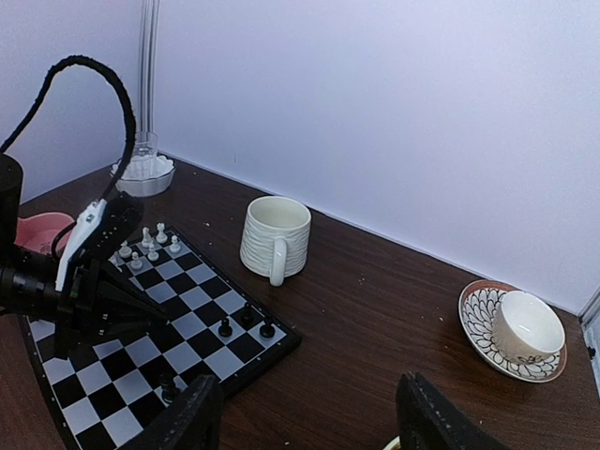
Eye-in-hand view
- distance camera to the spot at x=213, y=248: 48.5 centimetres
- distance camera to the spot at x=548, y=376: 30.9 centimetres
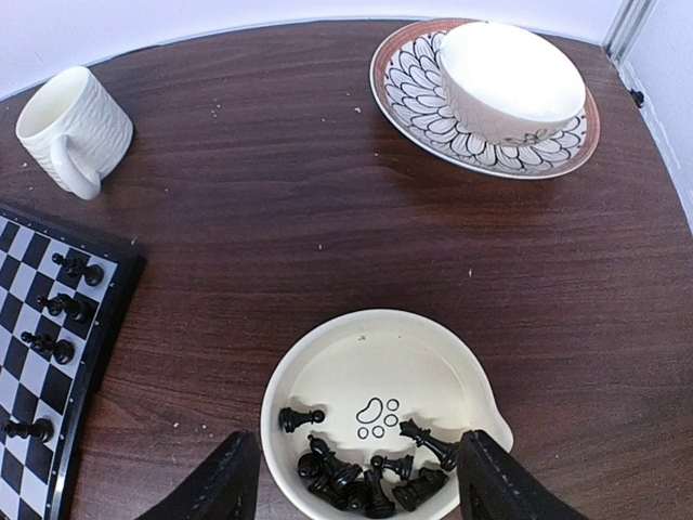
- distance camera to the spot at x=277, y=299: 24.6 centimetres
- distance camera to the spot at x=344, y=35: 36.0 centimetres
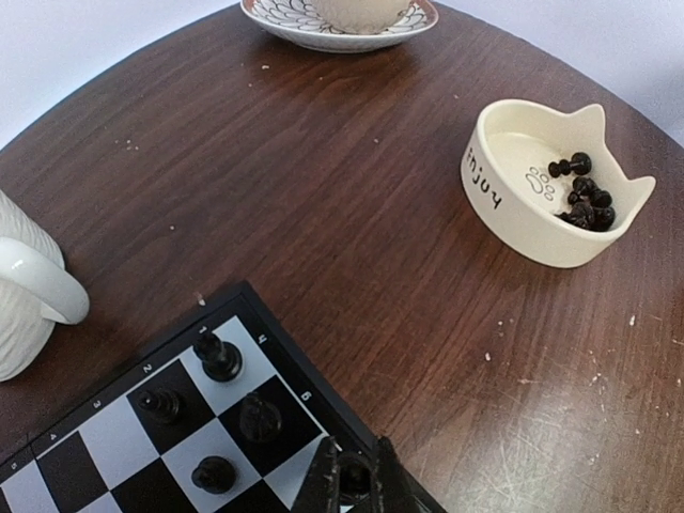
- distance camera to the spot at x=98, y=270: 17.5 centimetres
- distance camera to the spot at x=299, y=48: 30.7 centimetres
